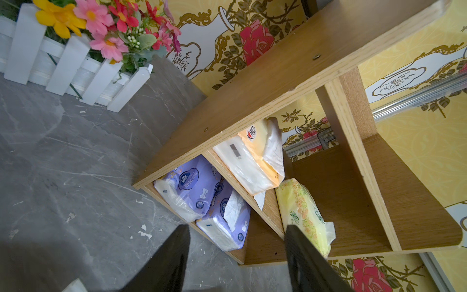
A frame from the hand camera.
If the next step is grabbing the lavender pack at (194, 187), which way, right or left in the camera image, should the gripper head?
Left.
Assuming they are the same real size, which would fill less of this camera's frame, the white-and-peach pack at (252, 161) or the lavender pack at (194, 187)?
The lavender pack.
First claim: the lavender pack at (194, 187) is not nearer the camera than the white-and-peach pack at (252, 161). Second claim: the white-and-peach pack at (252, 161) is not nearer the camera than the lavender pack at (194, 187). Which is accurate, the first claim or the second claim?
The first claim.
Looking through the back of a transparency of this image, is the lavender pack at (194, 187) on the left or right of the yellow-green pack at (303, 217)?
Right.
